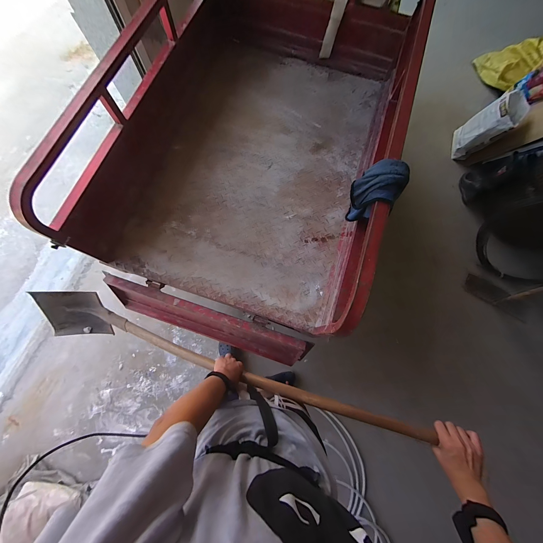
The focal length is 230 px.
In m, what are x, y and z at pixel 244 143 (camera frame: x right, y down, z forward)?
(-0.140, -0.670, 1.219)

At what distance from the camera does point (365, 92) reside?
1.33m

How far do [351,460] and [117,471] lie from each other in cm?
159.6

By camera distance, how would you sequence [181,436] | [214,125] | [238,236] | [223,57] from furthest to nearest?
1. [223,57]
2. [214,125]
3. [238,236]
4. [181,436]

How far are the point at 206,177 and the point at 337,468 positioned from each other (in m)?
1.79

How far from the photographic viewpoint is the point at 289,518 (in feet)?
0.81

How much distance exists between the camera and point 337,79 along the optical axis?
4.511 ft

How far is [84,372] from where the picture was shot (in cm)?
144.1

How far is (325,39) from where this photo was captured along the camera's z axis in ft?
4.13

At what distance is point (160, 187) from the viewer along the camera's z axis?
1.10 m

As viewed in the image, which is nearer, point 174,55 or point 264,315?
point 264,315

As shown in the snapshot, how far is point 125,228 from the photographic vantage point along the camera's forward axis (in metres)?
1.03

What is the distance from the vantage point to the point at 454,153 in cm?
193.7

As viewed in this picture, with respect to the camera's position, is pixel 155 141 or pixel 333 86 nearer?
pixel 155 141

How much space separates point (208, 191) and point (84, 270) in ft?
3.82

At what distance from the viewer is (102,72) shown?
0.76 meters

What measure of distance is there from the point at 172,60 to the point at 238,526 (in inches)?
71.80

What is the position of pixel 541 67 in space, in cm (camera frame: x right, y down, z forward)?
(189.4, -143.2, 162.8)

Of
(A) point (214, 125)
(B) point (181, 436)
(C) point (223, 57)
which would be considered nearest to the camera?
(B) point (181, 436)

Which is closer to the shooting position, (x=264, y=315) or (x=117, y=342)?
(x=264, y=315)

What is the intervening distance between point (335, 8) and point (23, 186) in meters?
1.54

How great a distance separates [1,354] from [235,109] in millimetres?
2073

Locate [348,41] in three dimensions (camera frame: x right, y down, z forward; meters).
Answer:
(0.417, -1.241, 1.253)
